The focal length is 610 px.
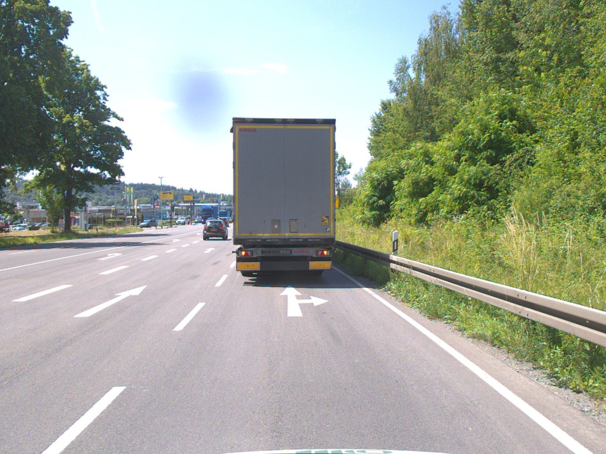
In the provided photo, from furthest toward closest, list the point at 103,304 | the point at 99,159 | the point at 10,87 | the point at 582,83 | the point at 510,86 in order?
the point at 99,159
the point at 10,87
the point at 510,86
the point at 582,83
the point at 103,304

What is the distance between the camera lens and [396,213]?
1273 inches

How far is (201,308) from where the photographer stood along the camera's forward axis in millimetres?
11054

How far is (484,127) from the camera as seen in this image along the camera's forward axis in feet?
73.1

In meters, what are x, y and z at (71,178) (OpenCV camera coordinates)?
(-22.68, -4.55, 60.24)

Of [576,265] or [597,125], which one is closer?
[576,265]

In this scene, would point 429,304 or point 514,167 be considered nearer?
point 429,304

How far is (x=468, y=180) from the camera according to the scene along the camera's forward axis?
2273 centimetres

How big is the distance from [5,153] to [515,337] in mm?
37202

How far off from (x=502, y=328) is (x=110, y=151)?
57.3 m

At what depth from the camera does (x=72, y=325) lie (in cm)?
930

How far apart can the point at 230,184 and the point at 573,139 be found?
35.4 ft

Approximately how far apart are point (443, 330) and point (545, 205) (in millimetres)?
10007

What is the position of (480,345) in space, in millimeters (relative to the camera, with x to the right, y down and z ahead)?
(2204, 1407, 7594)

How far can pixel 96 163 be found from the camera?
6305 cm

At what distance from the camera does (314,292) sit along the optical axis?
13.5 meters

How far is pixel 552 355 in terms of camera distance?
6.17 metres

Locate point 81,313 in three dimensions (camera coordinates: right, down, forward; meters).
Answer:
(-3.75, 1.40, 10.42)

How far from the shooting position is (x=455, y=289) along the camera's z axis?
1011 centimetres

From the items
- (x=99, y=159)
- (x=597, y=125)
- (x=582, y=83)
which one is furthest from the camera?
(x=99, y=159)

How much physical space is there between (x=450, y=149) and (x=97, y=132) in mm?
42944

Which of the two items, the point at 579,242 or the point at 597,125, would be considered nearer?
the point at 579,242

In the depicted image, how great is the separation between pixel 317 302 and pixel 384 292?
222 cm
